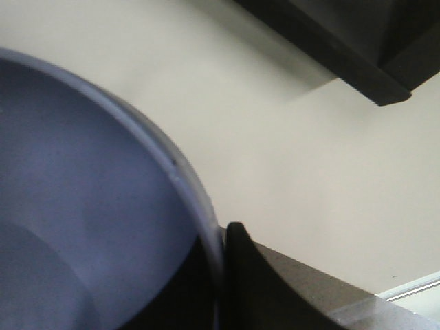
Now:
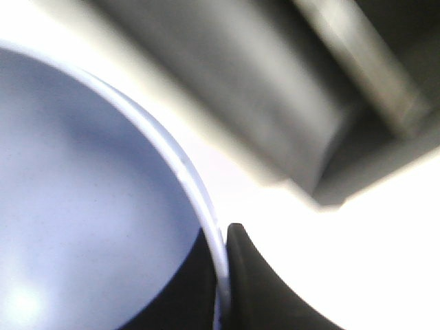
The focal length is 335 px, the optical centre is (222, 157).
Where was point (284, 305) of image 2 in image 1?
on the gripper
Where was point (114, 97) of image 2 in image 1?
moved
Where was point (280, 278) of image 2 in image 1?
on the gripper
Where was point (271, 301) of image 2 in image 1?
on the gripper
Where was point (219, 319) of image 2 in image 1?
on the gripper
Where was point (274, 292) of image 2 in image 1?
on the gripper
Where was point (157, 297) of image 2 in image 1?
on the gripper
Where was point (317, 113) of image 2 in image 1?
out of view
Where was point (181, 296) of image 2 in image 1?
on the gripper
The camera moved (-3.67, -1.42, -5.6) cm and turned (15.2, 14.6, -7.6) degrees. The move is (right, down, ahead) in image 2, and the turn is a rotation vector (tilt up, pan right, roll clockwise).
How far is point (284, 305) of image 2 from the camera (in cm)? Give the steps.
Same point in image 1: it moves with the camera, so can't triangulate
Estimated depth ≈ 6.8 cm
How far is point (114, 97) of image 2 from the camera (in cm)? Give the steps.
Same point in image 1: it moved, so can't triangulate
Estimated depth ≈ 11.3 cm
